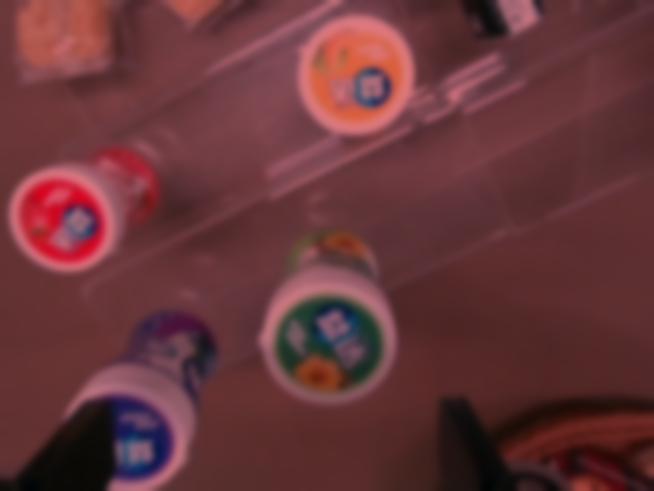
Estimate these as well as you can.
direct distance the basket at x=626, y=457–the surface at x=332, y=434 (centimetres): 24.6
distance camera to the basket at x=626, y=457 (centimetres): 46.9
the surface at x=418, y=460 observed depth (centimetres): 51.2
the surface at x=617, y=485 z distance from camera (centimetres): 42.8
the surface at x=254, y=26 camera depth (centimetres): 40.5
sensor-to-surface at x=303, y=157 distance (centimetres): 43.4
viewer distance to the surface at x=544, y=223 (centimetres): 44.4
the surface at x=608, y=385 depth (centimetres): 48.7
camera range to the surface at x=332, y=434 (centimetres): 50.7
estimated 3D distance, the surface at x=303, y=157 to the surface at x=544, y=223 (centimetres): 19.9
